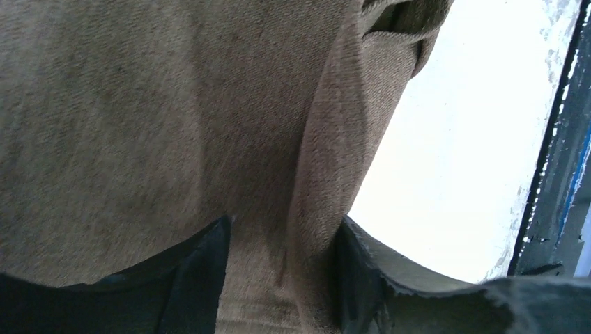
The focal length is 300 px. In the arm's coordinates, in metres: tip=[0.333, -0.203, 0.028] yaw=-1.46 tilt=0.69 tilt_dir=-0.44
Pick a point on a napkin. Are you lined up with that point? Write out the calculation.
Napkin: at (139, 104)
Spot straight below the gripper: (284, 220)
Offset right in the image ≈ -0.058 m
Offset up in the image ≈ 0.057 m
Image right, in the arm's axes = (cos(yaw), sin(yaw)) = (cos(-1.46), sin(-1.46)) = (0.111, -0.994)
Image up, in the arm's axes = (-sin(yaw), cos(yaw)) = (0.994, 0.111)
Move = offset right × image right + offset up × image up = -0.058 × (0.111, -0.994) + 0.057 × (0.994, 0.111) = (0.050, 0.064) m
Goal = tip + move = (0.333, -0.203) + (0.050, 0.064) = (0.383, -0.139) m
Length of the move = √(0.050² + 0.064²) = 0.081 m
Lined up (within 0.02 m)? 0.081 ≥ 0.02, so no
